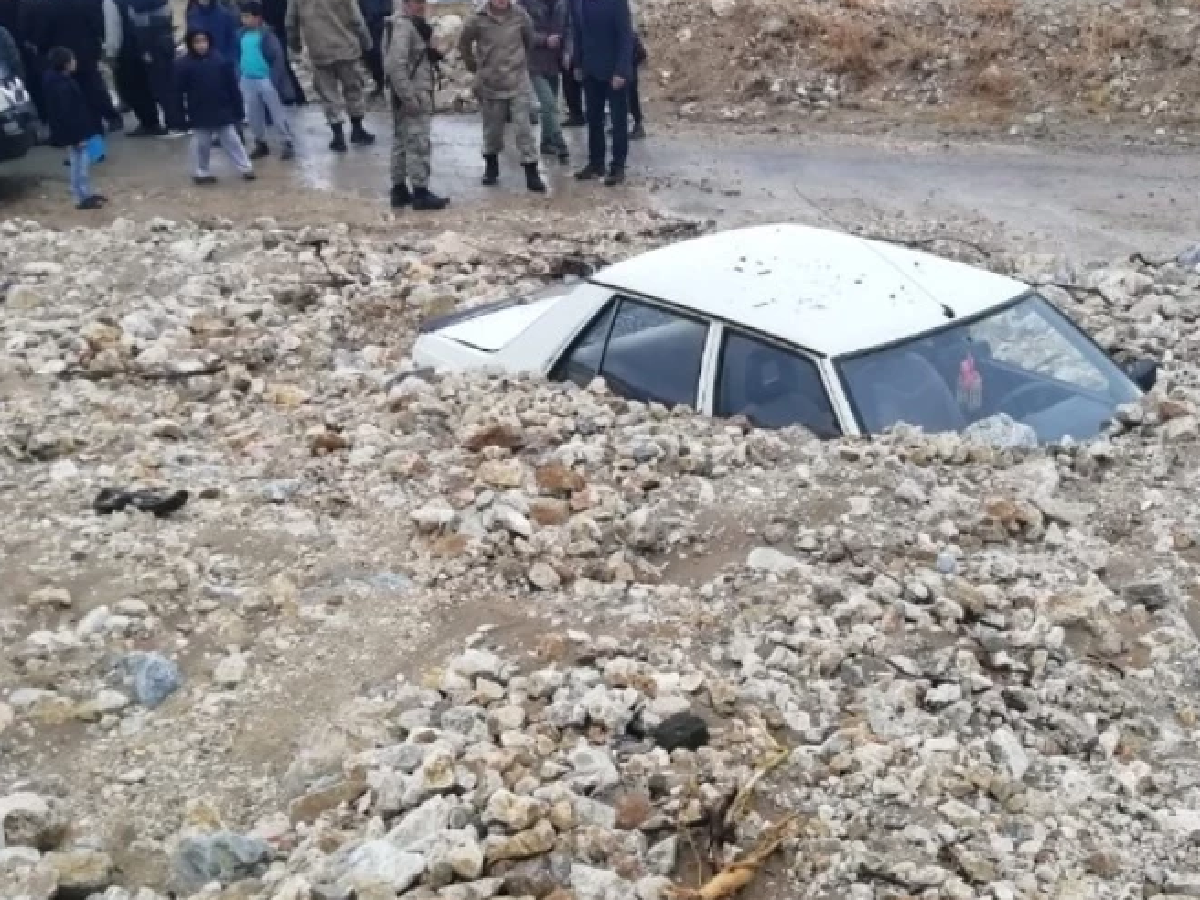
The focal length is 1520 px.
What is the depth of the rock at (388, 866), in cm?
359.6
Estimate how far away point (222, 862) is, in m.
3.750
